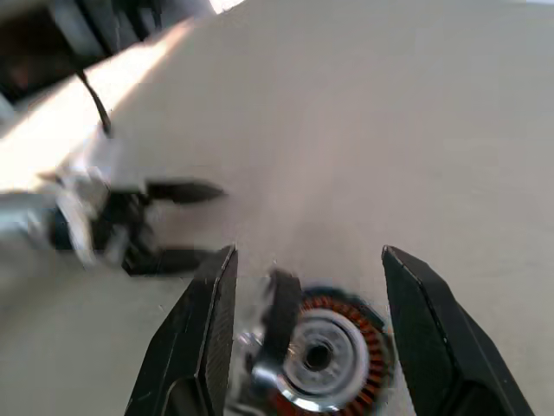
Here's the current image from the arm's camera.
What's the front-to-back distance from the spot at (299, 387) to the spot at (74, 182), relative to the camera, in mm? 75mm
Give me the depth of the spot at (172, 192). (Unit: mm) 307mm
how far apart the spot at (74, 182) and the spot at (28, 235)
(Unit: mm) 69mm
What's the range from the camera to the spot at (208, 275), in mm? 84mm
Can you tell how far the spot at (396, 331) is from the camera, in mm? 92mm
